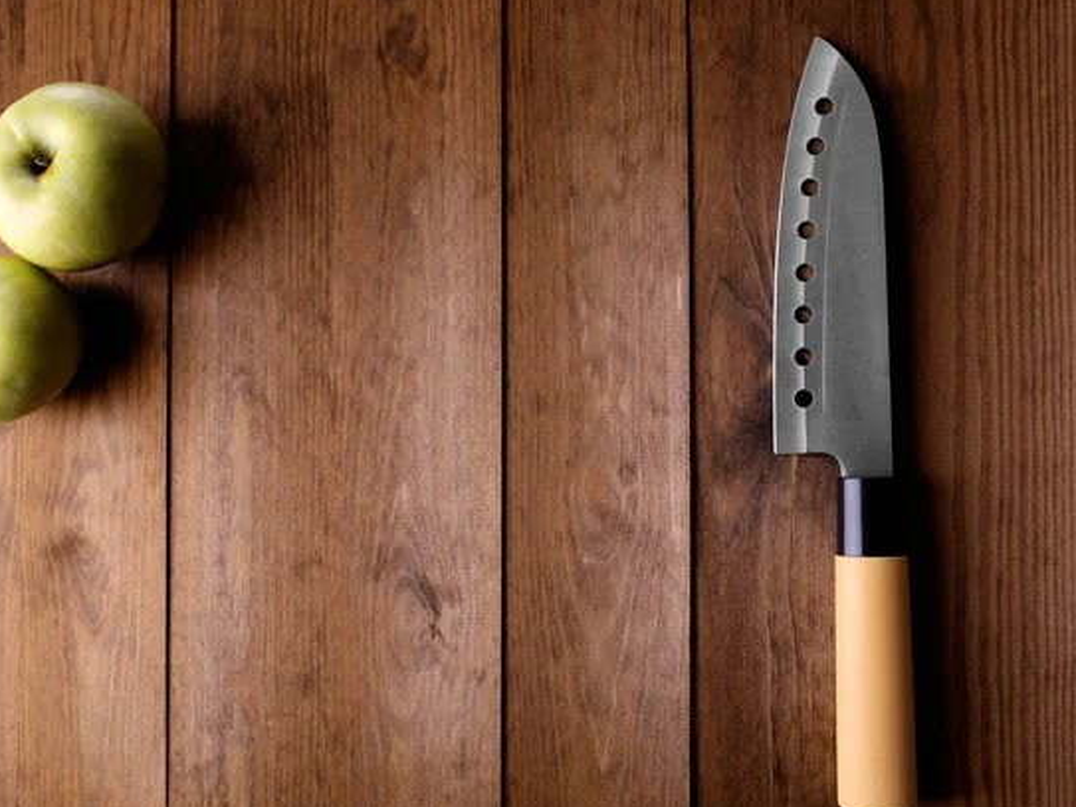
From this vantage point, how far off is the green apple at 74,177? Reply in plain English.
Somewhere near 433 mm.
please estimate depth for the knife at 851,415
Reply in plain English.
439 mm, roughly.
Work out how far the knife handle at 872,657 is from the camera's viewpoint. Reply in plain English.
428 mm or so.
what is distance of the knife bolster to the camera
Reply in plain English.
The camera is 431 mm from the knife bolster.
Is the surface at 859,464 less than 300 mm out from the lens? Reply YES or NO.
NO
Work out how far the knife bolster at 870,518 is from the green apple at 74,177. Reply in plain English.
It's about 310 mm.
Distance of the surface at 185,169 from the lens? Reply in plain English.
It's roughly 485 mm from the lens.
